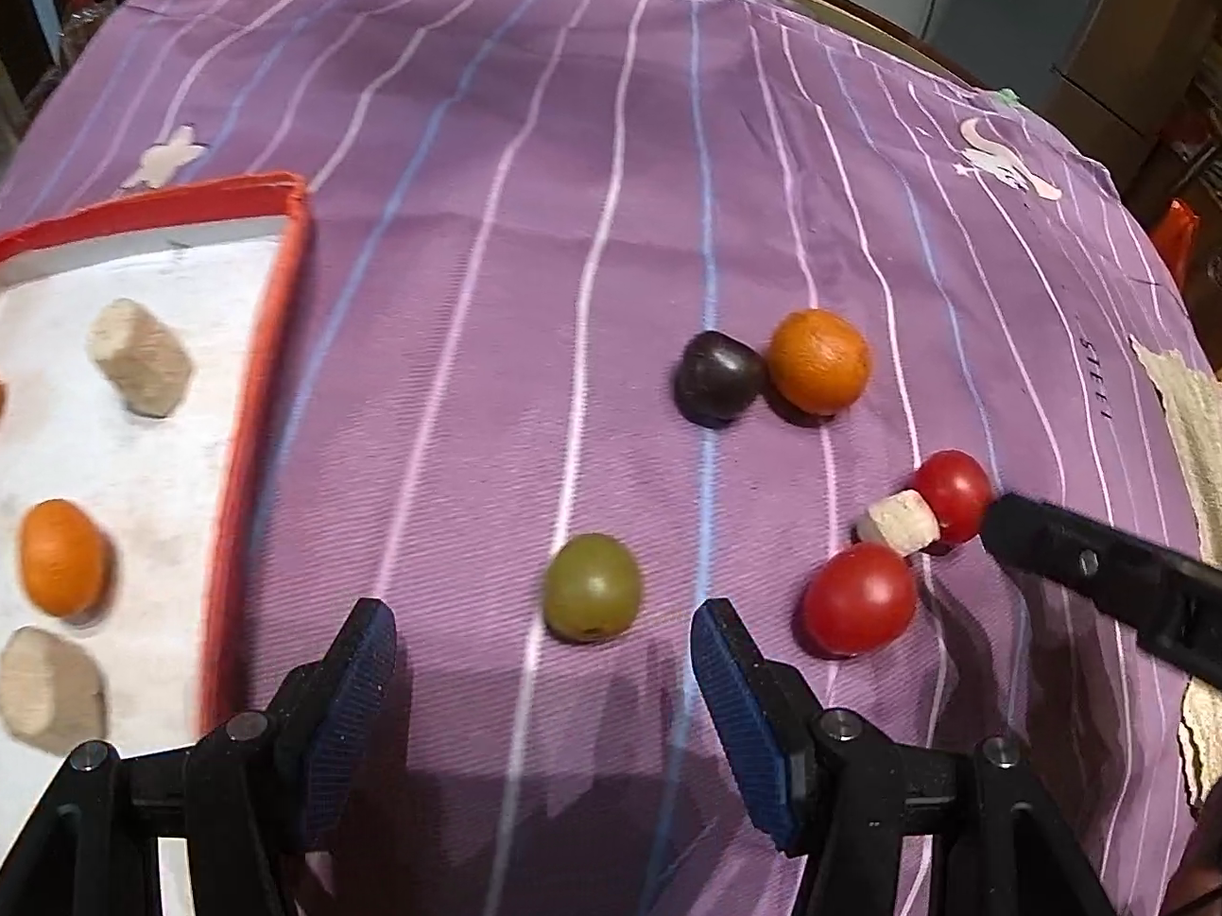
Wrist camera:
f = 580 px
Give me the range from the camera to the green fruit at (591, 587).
about 13.7cm
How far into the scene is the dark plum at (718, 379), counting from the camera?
about 17.1cm
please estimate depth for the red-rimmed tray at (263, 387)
about 15.2cm
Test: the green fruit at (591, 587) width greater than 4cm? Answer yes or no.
no
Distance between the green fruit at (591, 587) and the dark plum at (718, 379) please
about 7.7cm
